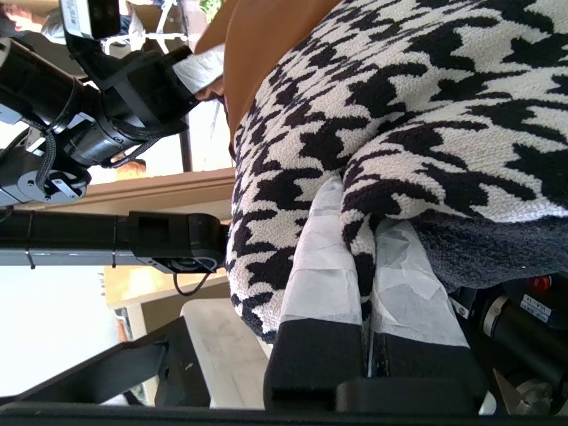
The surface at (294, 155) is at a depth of 16cm.
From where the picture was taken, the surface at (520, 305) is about 47cm away.
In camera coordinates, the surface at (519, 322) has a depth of 46cm.
